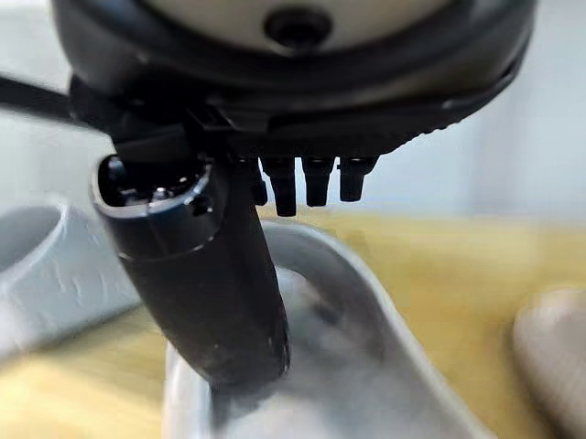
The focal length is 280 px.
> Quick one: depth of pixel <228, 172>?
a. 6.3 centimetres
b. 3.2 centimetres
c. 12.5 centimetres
a
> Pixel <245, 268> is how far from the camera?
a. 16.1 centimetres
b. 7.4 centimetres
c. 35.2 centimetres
b
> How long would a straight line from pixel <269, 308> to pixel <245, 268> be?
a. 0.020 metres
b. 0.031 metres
a
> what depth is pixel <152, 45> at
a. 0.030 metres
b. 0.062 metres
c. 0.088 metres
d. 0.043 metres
d
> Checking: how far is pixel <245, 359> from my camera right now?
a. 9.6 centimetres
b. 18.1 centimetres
a
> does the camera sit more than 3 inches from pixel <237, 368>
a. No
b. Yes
b
